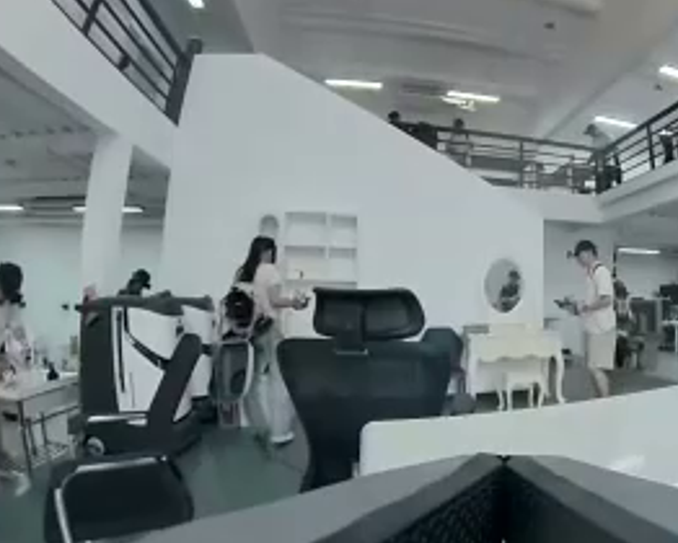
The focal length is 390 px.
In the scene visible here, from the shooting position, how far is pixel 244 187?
13.550 ft

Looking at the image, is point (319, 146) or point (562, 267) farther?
point (562, 267)

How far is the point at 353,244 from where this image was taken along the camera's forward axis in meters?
3.97

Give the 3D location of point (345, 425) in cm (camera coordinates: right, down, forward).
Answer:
(0.2, 45.4, 115.9)

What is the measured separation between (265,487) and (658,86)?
8979mm

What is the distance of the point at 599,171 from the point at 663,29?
258.6 cm

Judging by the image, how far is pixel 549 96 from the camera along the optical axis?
726.7cm

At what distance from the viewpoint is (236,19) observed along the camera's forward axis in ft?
18.53

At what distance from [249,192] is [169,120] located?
1.19m

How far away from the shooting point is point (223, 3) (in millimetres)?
5307

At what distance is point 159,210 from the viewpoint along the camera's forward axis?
6464 mm

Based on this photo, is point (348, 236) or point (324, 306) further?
point (348, 236)

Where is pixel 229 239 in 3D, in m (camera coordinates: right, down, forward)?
(-1.096, -0.313, 4.103)

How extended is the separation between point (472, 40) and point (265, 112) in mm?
4738

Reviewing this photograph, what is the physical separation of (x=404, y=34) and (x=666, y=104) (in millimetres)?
5946

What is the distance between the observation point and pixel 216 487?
99.83 inches

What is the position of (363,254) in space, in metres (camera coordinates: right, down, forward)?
(0.236, -0.166, 3.965)

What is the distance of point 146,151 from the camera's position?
150.45 inches

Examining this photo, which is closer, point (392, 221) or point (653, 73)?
point (392, 221)

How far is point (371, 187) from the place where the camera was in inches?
158.30

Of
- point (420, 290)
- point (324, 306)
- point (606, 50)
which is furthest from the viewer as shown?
point (606, 50)

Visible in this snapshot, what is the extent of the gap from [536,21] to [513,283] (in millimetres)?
5154

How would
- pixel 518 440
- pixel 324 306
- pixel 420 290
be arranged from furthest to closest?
pixel 420 290 > pixel 324 306 > pixel 518 440
